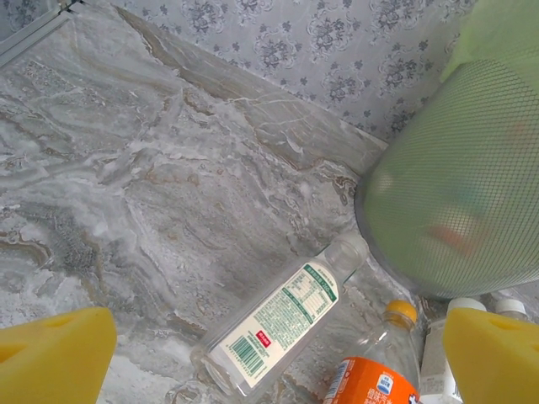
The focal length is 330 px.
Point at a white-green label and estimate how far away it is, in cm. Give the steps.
Pixel: (257, 344)
Endpoints: (262, 302), (299, 339)
Span in pixels = √((299 − 262)² + (339 − 302)²) = 52 px
Actual span ≈ 4.1 cm
Distance from the camera = focal length × actual span / span in pixels = 330 × 4.1 / 52 = 26.0 cm
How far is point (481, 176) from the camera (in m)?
0.28
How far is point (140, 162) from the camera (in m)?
0.36
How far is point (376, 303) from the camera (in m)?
0.38
